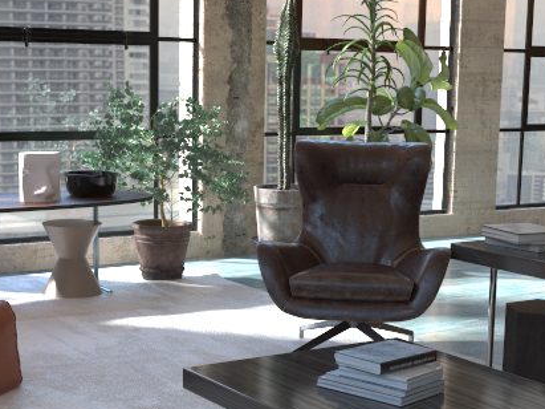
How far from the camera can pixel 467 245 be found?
489 cm

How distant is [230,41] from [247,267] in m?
1.52

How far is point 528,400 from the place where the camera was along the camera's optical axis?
3.50 m

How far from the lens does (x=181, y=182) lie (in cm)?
790

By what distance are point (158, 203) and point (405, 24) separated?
8.97 ft

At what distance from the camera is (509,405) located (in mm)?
3441

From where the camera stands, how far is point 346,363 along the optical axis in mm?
3542

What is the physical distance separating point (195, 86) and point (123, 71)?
1.72 ft

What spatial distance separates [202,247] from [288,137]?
959 millimetres

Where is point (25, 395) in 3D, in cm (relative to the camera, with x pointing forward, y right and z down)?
(456, -96, 74)

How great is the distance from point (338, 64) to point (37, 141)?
2344mm

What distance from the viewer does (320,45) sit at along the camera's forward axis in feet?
27.5

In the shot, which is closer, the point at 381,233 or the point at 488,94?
the point at 381,233

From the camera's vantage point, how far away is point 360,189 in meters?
5.58

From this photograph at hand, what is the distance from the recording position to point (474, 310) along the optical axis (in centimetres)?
637

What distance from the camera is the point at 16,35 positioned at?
716cm

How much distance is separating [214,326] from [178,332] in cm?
23

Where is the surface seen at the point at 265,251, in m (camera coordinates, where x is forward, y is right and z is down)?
(4.94, -0.03, 0.20)

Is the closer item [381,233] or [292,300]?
[292,300]

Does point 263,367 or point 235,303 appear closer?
point 263,367

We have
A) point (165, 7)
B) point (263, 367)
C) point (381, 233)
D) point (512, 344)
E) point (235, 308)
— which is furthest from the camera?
point (165, 7)

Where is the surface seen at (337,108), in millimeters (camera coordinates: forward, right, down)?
(7978, 439, -644)

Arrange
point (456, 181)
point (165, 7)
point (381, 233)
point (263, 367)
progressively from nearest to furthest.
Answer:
1. point (263, 367)
2. point (381, 233)
3. point (165, 7)
4. point (456, 181)
